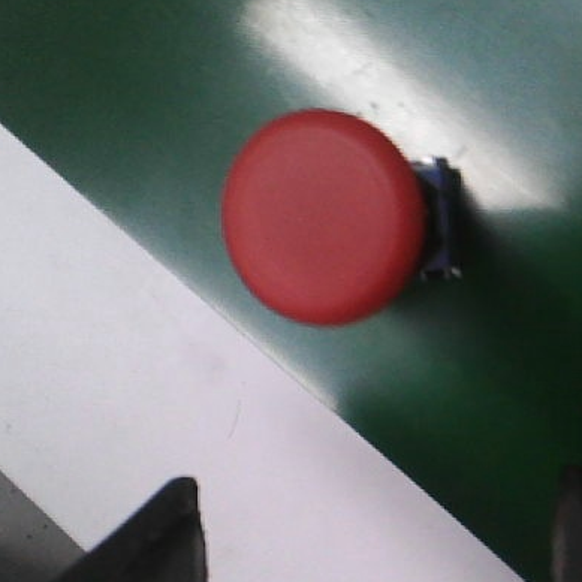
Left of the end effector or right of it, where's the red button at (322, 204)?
left

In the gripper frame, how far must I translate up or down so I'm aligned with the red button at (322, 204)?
up: 1.8 inches

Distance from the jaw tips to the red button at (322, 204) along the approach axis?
1.4 inches

